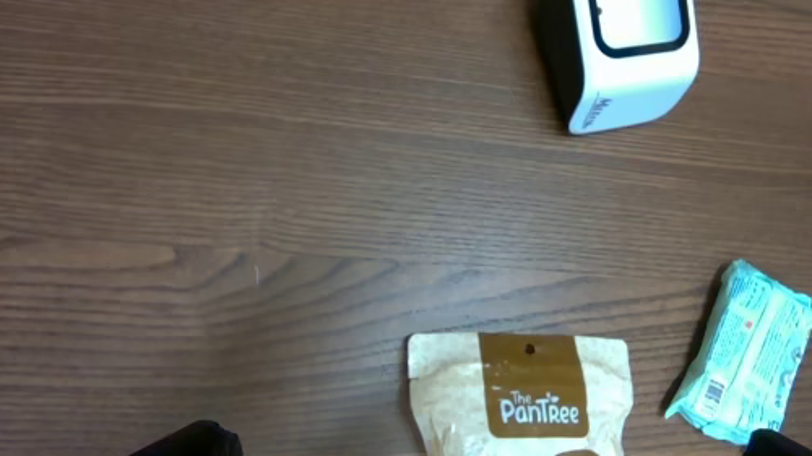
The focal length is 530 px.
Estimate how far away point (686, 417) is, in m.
0.372
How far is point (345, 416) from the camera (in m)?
0.320
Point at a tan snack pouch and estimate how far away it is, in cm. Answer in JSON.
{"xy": [522, 396], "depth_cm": 31.5}
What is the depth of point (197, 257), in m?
0.317
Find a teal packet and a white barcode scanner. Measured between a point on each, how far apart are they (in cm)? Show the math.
Teal packet: at (734, 391), depth ~ 35.9 cm
White barcode scanner: at (616, 30), depth ~ 33.2 cm
Gap in the image plane ~ 25.1 cm
Depth gap = 35.9 - 33.2 = 2.7 cm
Distance = sqrt(gap in the image plane**2 + depth gap**2) = sqrt(25.1**2 + 2.7**2) = 25.2 cm
